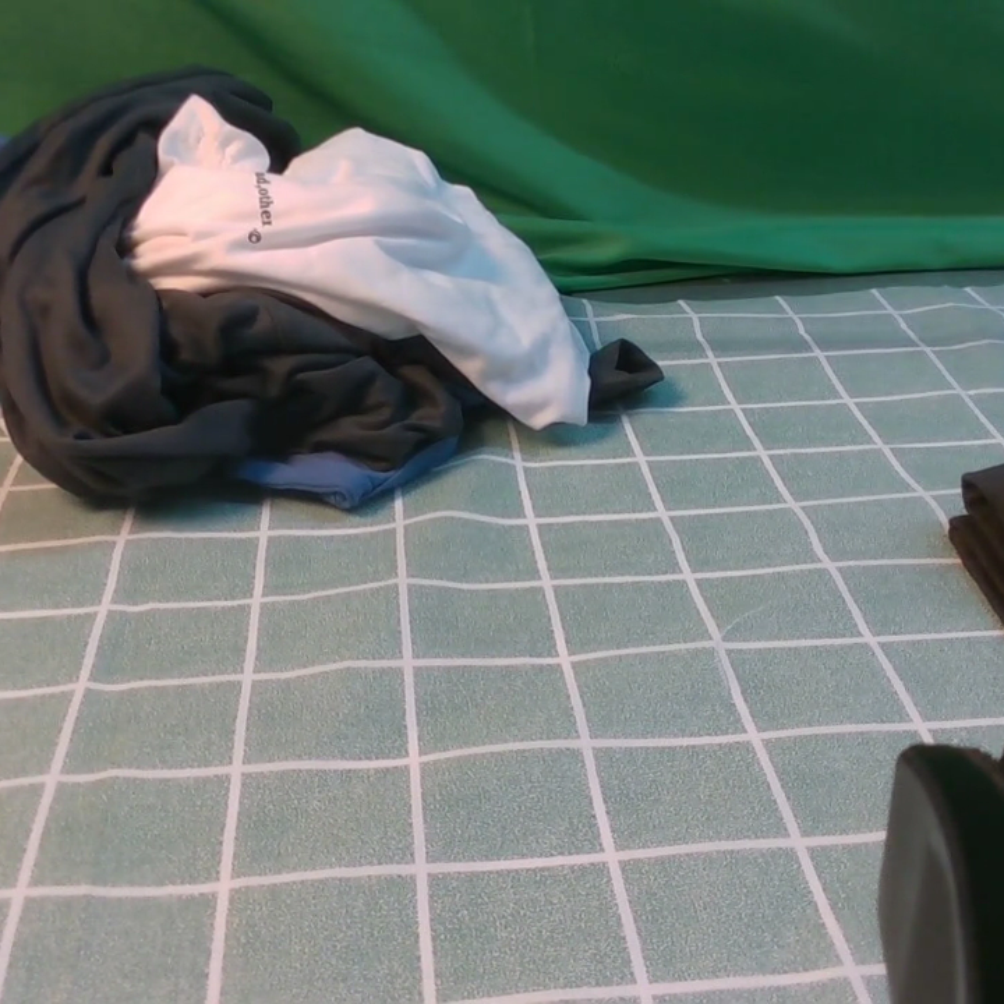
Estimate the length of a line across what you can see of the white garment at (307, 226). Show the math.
Physical span ≈ 16.1 cm
Endpoints: (160, 171), (570, 324)
Span in pixels = √((570 − 160)² + (324 − 171)²) = 438 px
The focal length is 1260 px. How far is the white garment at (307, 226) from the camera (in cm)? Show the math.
Depth = focal length × physical span ÷ span in pixels = 1260 × 16.1 ÷ 438 = 46.3 cm
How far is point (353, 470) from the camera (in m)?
0.44
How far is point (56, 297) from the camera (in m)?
0.43
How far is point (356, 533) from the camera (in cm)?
43.3
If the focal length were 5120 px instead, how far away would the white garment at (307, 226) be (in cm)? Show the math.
Depth = focal length × physical span ÷ span in pixels = 5120 × 16.1 ÷ 438 = 188.2 cm
